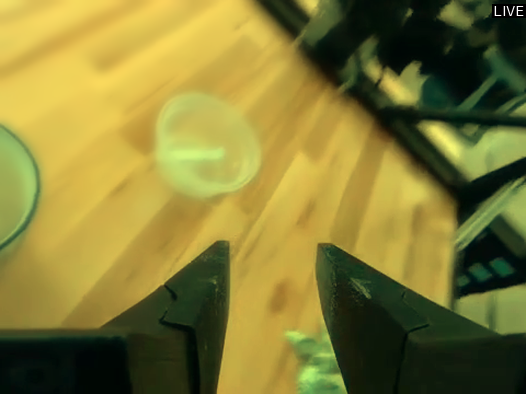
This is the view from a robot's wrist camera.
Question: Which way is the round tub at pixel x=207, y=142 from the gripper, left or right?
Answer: left

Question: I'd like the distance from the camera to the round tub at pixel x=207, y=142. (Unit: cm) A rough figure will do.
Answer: about 40 cm

